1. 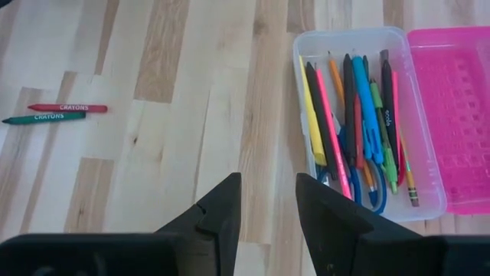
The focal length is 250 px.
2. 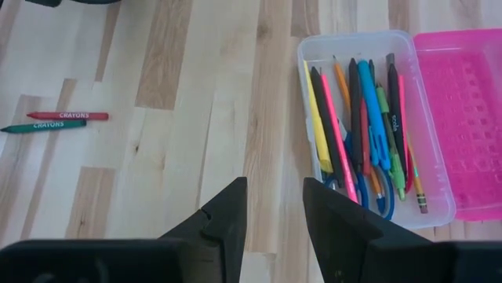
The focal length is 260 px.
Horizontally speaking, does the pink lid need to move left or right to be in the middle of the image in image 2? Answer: Left.
